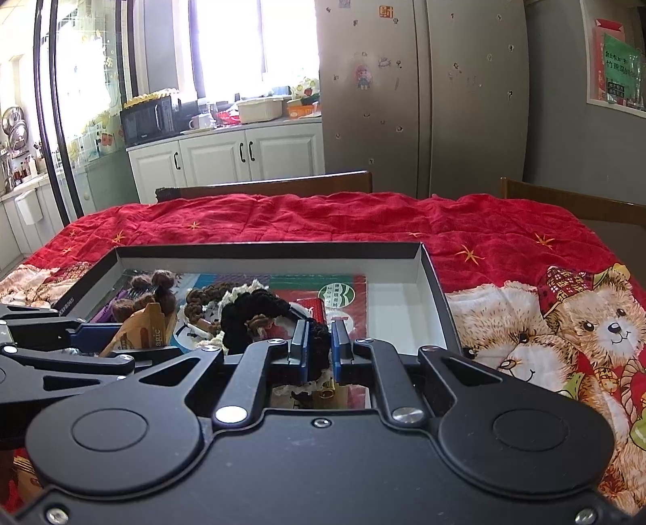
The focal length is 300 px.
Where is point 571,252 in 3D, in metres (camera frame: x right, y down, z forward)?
(0.296, -0.002, 0.266)

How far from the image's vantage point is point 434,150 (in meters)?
1.129

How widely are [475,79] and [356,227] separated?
1.067 meters

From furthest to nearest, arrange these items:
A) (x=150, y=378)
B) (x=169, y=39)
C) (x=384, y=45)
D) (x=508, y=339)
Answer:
(x=169, y=39) → (x=384, y=45) → (x=508, y=339) → (x=150, y=378)

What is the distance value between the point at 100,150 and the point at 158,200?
1.630 metres

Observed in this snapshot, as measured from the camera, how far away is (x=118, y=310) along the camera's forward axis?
0.196m

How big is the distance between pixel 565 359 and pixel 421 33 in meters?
1.211

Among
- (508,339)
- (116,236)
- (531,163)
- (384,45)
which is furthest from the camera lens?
(531,163)

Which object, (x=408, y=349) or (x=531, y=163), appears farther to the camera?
(x=531, y=163)

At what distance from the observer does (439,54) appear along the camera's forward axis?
3.044ft

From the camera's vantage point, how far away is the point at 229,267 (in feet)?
0.885

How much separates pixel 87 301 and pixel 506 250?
439mm

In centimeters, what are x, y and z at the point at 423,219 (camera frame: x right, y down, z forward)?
(12.8, -4.4, 36.2)

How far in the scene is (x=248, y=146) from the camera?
1.578m

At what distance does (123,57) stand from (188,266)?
2341 mm

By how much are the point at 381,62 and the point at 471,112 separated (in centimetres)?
41.8

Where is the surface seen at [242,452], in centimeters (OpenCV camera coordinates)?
(-1.4, 3.6, 4.5)

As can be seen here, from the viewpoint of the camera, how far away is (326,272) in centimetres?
26.0

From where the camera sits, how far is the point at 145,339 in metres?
0.153

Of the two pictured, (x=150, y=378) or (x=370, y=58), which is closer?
(x=150, y=378)

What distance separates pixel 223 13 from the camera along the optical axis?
1.540 m

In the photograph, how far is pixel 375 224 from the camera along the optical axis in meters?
0.363

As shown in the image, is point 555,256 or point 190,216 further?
point 190,216
